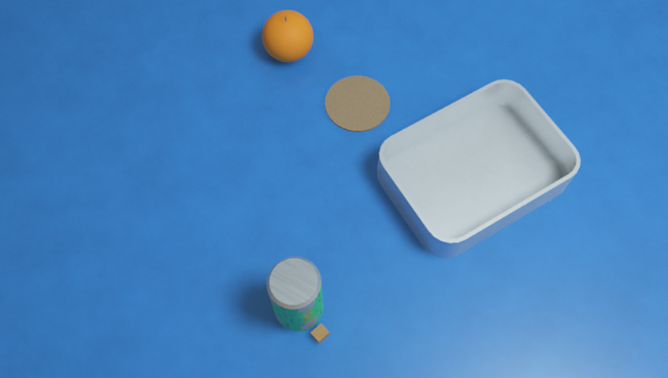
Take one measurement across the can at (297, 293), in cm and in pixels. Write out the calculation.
Real size ≈ 6.2 cm
Edge pixels: (271, 302), (321, 285)
Size in pixels = √((321 - 271)² + (302 - 285)²) = 53 px
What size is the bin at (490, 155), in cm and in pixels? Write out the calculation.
Real size ≈ 25.8 cm
Edge pixels: (398, 210), (552, 119)
Size in pixels = √((552 - 398)² + (210 - 119)²) = 179 px
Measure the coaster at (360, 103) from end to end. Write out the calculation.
Real size ≈ 10.0 cm
Edge pixels: (325, 103), (389, 103)
Size in pixels = 389 - 325 = 64 px
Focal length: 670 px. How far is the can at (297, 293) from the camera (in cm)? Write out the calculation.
Distance = focal length · real size / size in pixels = 670 · 6.2 / 53 = 78.4 cm
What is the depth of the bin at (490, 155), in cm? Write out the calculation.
Distance = focal length · real size / size in pixels = 670 · 25.8 / 179 = 96.6 cm
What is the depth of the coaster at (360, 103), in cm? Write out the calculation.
Distance = focal length · real size / size in pixels = 670 · 10.0 / 64 = 104.7 cm
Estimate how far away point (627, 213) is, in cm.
96.2
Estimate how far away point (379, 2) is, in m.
1.131
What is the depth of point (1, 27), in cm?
111.4
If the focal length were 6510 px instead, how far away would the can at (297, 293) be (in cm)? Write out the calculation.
Distance = focal length · real size / size in pixels = 6510 · 6.2 / 53 = 761.5 cm
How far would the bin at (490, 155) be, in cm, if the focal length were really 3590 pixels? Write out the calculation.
Distance = focal length · real size / size in pixels = 3590 · 25.8 / 179 = 517.4 cm
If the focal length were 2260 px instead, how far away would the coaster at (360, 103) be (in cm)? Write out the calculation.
Distance = focal length · real size / size in pixels = 2260 · 10.0 / 64 = 353.1 cm
